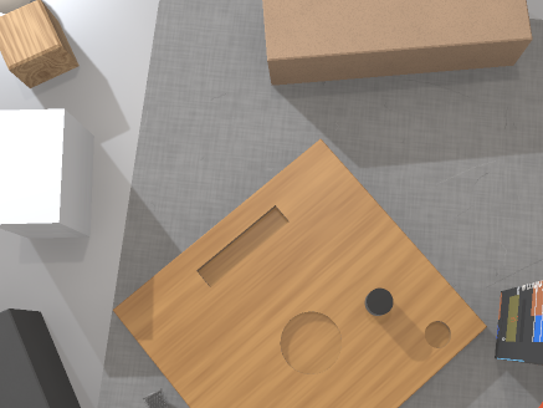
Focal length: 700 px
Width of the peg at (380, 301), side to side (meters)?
Approximately 0.014 m
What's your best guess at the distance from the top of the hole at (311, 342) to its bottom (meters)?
Approximately 0.003 m
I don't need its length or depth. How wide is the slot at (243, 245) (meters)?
Approximately 0.012 m
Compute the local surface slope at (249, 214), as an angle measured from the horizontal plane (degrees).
Approximately 1°
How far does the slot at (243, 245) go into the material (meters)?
Approximately 0.006 m
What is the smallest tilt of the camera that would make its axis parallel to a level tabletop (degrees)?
Approximately 78°
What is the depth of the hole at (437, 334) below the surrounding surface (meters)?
Approximately 0.006 m
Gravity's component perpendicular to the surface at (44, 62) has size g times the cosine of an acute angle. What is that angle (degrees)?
Approximately 90°
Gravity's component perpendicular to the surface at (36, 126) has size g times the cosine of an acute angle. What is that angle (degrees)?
Approximately 0°
